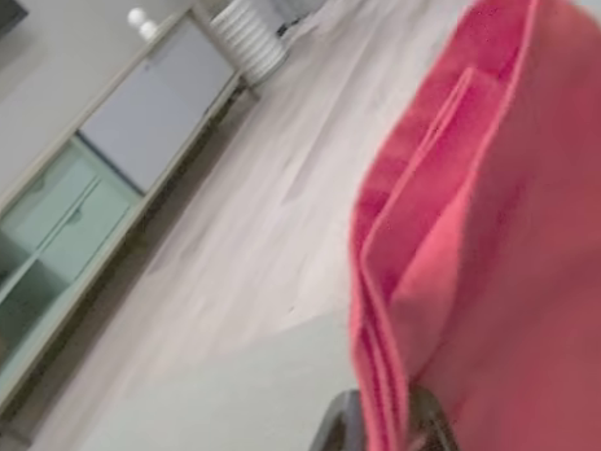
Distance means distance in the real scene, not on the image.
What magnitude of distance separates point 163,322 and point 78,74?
144.5cm

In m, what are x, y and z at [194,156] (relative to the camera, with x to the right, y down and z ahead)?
(-0.494, -0.315, 3.256)

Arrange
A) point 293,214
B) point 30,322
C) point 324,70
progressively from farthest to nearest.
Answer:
point 324,70 → point 30,322 → point 293,214

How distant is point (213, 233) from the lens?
7.227 ft

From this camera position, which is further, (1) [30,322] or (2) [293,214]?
(1) [30,322]

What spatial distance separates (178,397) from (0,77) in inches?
96.37

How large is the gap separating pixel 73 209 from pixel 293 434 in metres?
2.099

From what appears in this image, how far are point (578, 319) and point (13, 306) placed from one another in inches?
90.32

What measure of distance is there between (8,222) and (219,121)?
1461 mm

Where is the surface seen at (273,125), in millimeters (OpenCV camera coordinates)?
(-96, -382, 2663)

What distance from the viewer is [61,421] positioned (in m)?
1.913

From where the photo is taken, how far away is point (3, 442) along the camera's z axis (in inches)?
83.23

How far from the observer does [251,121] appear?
117.68 inches

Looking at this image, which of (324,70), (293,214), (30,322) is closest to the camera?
(293,214)

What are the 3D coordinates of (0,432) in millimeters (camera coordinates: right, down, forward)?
(-985, 677, 2114)

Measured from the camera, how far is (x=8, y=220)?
2147mm

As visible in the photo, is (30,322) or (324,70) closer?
(30,322)

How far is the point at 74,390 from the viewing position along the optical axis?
6.655 feet

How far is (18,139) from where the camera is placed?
2.616m

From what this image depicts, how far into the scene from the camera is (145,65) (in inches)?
108.85

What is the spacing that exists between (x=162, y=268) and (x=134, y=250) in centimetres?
52.2

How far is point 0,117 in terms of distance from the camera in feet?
8.534
